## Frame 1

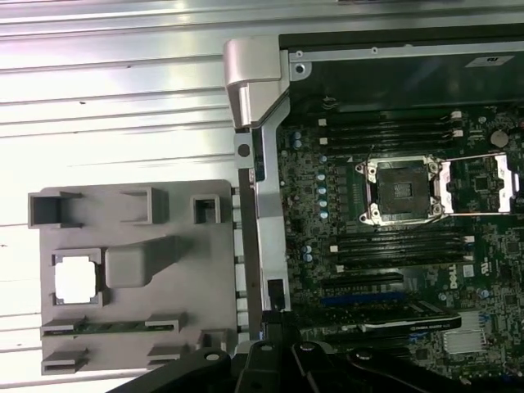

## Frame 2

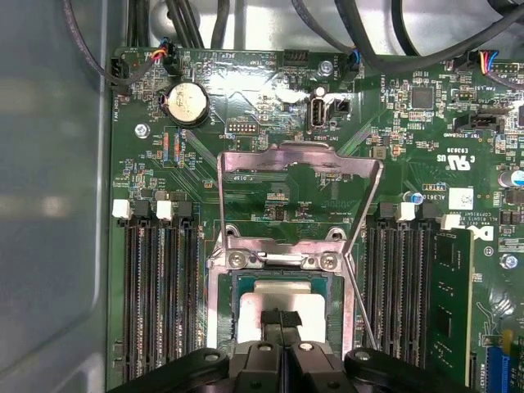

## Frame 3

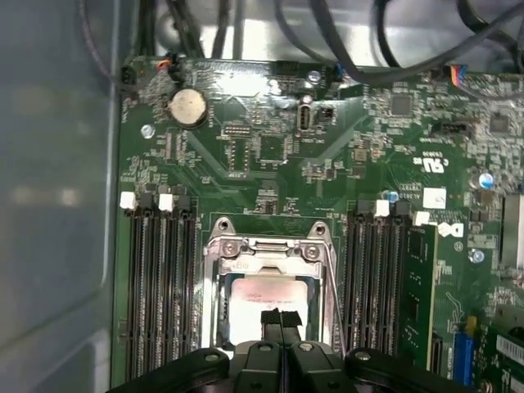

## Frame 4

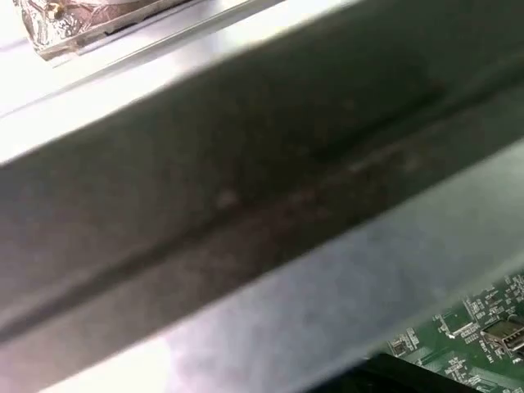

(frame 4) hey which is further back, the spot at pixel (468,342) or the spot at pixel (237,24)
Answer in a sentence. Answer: My answer is the spot at pixel (237,24).
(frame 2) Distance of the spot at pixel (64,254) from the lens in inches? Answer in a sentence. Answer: The depth is 5.3 in.
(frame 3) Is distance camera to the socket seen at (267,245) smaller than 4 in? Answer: No
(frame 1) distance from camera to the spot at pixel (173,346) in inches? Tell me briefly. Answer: Looks like 14.1 in.
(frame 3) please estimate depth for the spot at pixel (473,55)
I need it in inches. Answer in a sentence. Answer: The spot at pixel (473,55) sits about 7.9 in away.
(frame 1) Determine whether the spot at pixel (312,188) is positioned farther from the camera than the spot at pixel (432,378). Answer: Yes
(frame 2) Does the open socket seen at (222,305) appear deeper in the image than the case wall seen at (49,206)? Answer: Yes
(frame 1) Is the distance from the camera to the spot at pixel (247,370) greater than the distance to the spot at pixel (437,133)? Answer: No
